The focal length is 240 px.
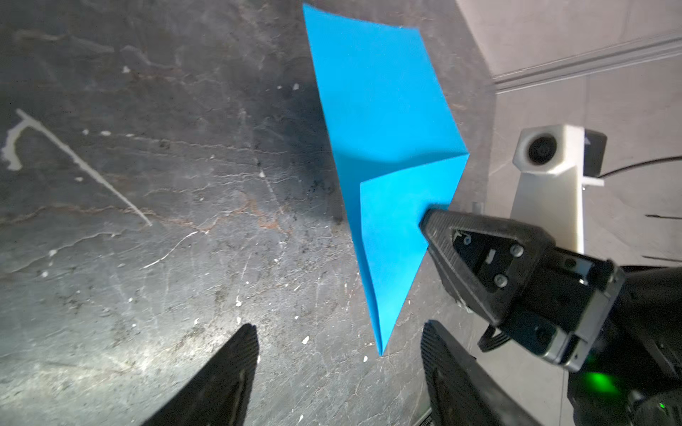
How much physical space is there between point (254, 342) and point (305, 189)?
13.9 cm

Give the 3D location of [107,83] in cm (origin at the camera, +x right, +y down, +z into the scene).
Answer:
(-12.2, -5.8, 12.5)

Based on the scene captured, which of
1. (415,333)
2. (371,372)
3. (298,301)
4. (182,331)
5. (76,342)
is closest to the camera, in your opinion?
(76,342)

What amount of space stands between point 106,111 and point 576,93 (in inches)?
33.82

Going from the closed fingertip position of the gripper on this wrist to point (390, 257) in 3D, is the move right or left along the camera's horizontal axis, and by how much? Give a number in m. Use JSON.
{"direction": "right", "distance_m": 0.031}

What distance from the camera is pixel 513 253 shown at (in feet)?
0.505

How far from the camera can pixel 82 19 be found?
0.385 feet

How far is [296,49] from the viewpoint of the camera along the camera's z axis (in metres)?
0.203

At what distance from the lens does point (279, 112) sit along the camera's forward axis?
19.5cm

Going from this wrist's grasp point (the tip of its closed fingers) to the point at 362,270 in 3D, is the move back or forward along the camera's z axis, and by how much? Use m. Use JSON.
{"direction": "forward", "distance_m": 0.047}

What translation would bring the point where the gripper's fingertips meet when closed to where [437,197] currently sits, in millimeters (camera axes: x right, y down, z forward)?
(63, -54, 57)

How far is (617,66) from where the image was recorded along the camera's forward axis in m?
0.534

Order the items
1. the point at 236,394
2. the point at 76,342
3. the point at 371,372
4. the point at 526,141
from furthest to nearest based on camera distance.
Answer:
the point at 371,372 → the point at 526,141 → the point at 76,342 → the point at 236,394

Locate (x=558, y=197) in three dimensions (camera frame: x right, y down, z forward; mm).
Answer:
(153, -3, 166)

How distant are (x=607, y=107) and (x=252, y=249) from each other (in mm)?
803

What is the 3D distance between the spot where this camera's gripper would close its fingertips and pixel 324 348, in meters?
0.180

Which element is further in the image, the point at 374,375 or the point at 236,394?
the point at 374,375

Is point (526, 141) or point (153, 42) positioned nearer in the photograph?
point (153, 42)

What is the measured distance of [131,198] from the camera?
134mm

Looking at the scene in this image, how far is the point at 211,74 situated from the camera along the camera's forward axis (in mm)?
159

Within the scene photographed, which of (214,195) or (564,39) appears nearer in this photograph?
(214,195)

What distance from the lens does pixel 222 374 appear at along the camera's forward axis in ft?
0.243

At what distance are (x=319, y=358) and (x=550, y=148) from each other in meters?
0.262

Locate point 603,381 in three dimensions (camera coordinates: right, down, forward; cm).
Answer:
(20.3, 13.0, 18.3)

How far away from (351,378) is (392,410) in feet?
0.446

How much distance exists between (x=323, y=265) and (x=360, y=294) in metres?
0.075

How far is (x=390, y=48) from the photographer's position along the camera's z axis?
0.550 feet
